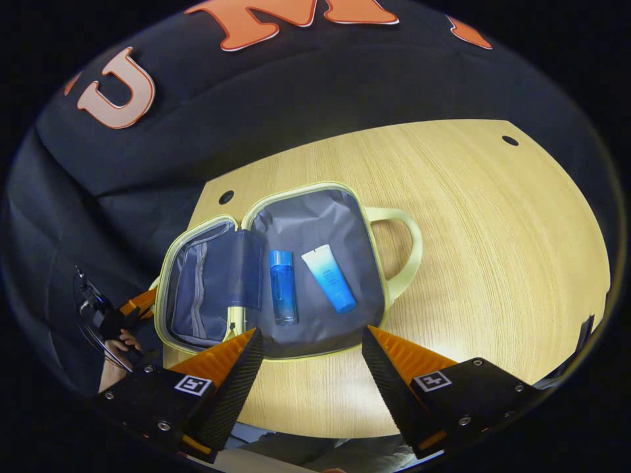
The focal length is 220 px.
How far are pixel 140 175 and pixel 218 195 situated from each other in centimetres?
29.9

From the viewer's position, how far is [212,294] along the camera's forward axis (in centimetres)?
35.2

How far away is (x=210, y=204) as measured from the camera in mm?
576

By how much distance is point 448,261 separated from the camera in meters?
0.289

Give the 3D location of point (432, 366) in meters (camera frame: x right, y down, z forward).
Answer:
(0.063, 0.076, 0.077)

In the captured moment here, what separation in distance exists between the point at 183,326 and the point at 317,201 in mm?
378

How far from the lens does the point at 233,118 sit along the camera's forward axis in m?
0.412

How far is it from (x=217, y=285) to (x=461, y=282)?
42.7 centimetres

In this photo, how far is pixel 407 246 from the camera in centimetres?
32.8

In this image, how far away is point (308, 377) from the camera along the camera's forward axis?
251 mm

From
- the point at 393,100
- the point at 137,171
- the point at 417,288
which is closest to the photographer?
the point at 417,288

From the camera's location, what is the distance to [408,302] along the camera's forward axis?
0.280 meters

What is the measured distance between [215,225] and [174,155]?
306mm

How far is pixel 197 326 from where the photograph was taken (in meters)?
0.313

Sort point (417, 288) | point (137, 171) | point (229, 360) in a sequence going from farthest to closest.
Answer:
1. point (137, 171)
2. point (417, 288)
3. point (229, 360)

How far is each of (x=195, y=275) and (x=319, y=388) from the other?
1.126 ft

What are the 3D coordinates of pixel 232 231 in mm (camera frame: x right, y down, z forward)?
(-170, -12, 411)

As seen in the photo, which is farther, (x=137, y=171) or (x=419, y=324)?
(x=137, y=171)

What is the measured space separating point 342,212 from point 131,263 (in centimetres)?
80.5

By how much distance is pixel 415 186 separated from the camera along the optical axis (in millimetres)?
384

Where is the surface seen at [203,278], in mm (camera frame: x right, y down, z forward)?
(-228, 97, 381)

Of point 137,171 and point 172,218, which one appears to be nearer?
point 137,171

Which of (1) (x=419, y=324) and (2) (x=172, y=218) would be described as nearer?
(1) (x=419, y=324)
